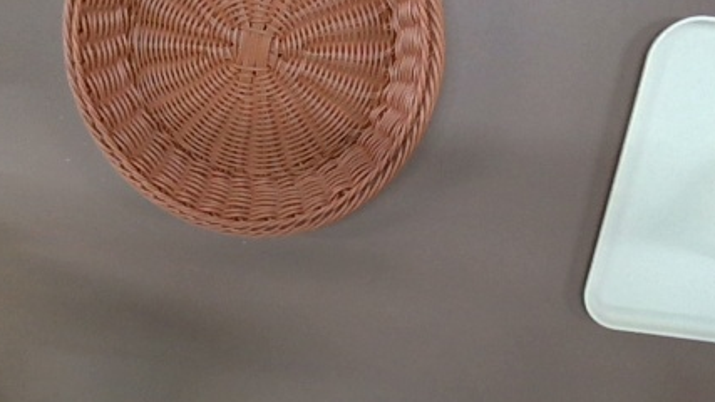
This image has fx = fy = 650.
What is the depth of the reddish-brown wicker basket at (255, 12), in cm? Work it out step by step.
Real size ≈ 29.0 cm
Edges: (64, 34), (442, 34)
Size in the image = 442 - 64 = 378 px
Distance from the camera = focal length * real size / size in the image = 650 * 29.0 / 378 = 49.9 cm
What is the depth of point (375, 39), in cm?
52.1
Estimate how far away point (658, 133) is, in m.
0.520
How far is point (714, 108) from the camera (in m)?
0.509
